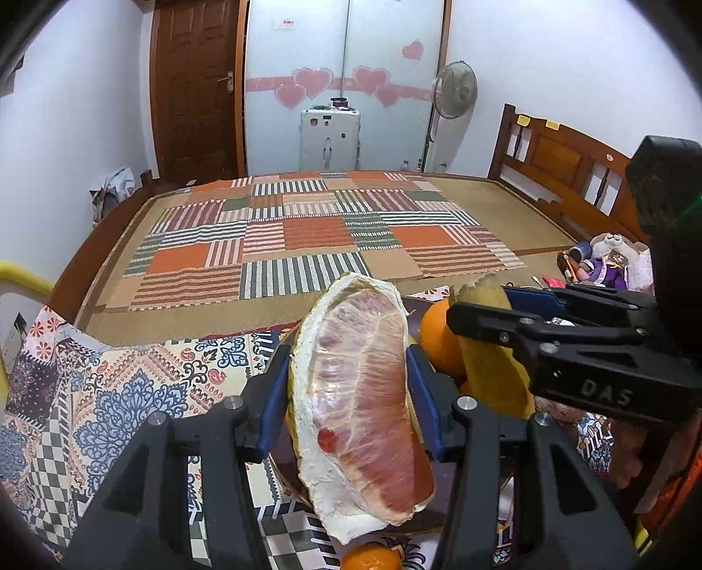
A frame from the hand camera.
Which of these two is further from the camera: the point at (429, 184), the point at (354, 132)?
The point at (354, 132)

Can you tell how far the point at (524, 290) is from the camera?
145 millimeters

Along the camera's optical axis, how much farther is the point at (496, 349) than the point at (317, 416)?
36 millimeters

